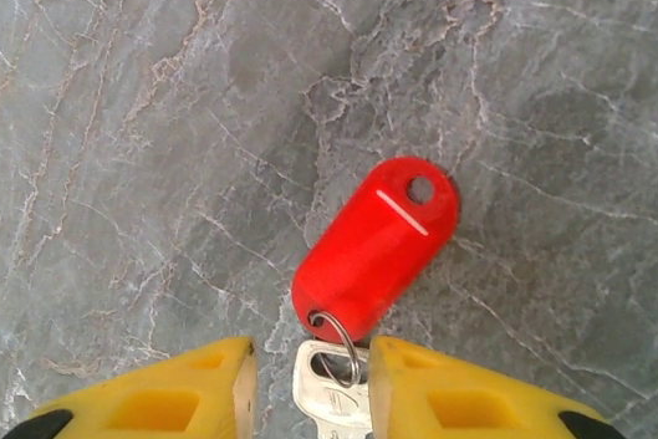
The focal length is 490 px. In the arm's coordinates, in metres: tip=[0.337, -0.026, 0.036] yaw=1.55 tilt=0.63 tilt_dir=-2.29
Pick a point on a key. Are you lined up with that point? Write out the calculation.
Key: pixel (329, 411)
Where the gripper would land if it went straight down: (352, 329)
Gap right in the image ~ -0.008 m
Gap up in the image ~ -0.022 m
Image right, in the arm's axes = (cos(yaw), sin(yaw)) = (cos(1.55), sin(1.55)) = (0.021, 1.000)
Image up, in the arm's axes = (-sin(yaw), cos(yaw)) = (-1.000, 0.021)
Move = gap right * image right + gap up * image up = -0.008 * (0.021, 1.000) + (-0.022) * (-1.000, 0.021) = (0.022, -0.008) m
Goal = tip + move = (0.337, -0.026) + (0.022, -0.008) = (0.359, -0.034) m
Length of the move = sqrt(0.022**2 + (-0.008)**2) = 0.023 m
Lined up (within 0.02 m)? 0.023 >= 0.02, so no
